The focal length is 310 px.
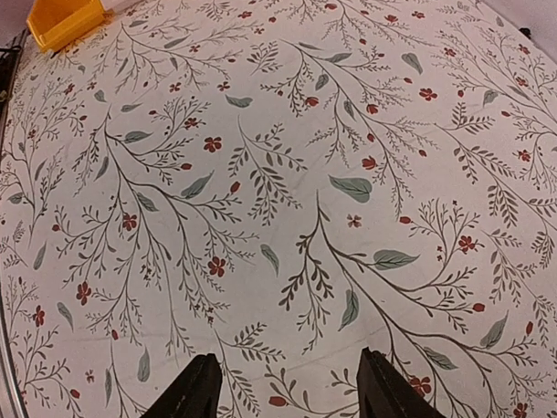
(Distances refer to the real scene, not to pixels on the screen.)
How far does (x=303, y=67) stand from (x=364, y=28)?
0.317ft

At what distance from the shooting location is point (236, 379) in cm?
18.4

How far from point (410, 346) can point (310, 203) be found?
0.122 m

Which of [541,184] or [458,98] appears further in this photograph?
[458,98]

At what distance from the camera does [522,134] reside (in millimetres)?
225

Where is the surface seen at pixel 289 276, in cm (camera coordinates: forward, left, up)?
(20.7, -0.7, -4.6)

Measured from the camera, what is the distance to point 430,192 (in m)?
0.217

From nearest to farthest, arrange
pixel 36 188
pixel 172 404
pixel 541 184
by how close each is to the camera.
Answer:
1. pixel 172 404
2. pixel 541 184
3. pixel 36 188

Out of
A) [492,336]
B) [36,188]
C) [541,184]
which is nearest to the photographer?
[492,336]

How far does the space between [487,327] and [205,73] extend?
33.5 centimetres

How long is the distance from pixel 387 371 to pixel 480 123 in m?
0.252

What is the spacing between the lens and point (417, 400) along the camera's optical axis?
0.201 feet

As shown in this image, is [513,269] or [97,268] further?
[97,268]

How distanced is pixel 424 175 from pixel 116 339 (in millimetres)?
268

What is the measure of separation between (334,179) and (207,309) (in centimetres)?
13.2

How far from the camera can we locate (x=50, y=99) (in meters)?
0.329

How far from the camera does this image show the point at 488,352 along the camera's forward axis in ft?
0.546

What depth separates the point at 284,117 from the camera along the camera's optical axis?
258 mm

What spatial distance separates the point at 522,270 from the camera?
0.183 metres

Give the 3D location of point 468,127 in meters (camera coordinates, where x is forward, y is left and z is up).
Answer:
(0.235, -0.169, 0.073)

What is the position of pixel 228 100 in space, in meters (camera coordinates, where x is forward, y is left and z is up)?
(0.274, 0.046, 0.100)

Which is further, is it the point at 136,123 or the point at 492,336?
the point at 136,123

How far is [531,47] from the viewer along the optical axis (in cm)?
27.0
